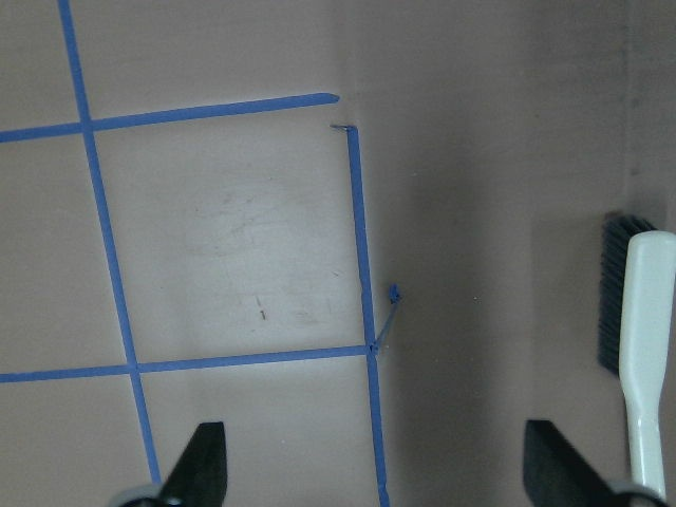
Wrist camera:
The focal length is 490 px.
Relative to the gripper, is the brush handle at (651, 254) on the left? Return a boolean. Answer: False
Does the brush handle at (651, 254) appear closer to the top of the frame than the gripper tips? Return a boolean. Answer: True
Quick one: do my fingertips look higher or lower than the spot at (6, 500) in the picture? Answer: Higher
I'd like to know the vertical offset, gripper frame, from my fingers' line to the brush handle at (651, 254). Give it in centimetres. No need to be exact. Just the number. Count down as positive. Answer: -3
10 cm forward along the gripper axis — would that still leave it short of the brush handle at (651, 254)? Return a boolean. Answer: True
